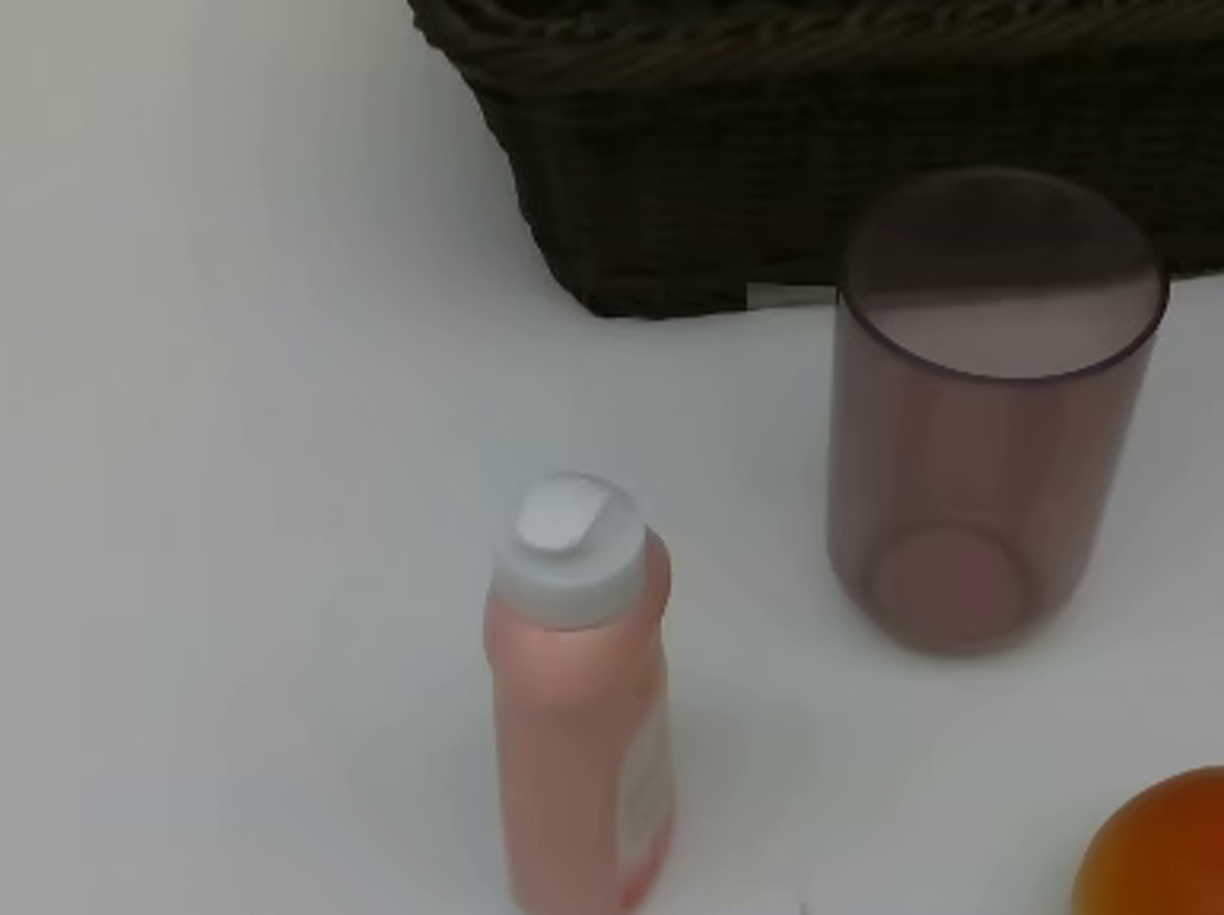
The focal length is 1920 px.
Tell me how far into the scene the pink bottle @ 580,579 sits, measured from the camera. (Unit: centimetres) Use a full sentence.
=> Along the camera's viewing axis, the pink bottle @ 580,579 is 33.1 centimetres out.
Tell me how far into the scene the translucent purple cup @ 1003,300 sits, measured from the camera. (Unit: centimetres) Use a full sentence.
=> Along the camera's viewing axis, the translucent purple cup @ 1003,300 is 41.6 centimetres out.
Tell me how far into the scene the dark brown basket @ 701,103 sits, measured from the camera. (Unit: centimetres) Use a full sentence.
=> Along the camera's viewing axis, the dark brown basket @ 701,103 is 46.3 centimetres out.
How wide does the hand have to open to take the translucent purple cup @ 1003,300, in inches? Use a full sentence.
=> The translucent purple cup @ 1003,300 measures 2.4 inches across.
